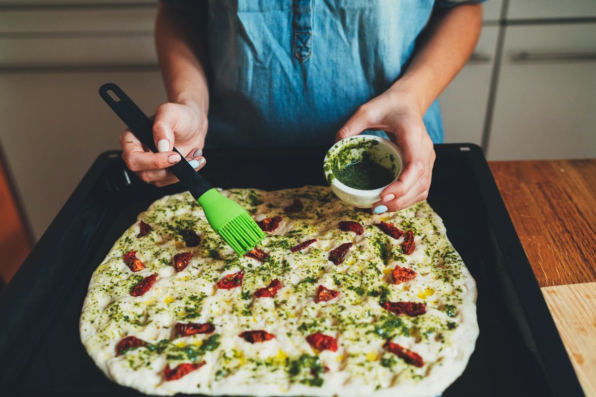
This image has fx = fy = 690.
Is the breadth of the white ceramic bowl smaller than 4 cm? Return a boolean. false
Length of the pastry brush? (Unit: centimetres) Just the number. 21.5
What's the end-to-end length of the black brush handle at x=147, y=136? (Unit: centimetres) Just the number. 14.7
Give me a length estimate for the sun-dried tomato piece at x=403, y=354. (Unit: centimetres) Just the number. 3.8
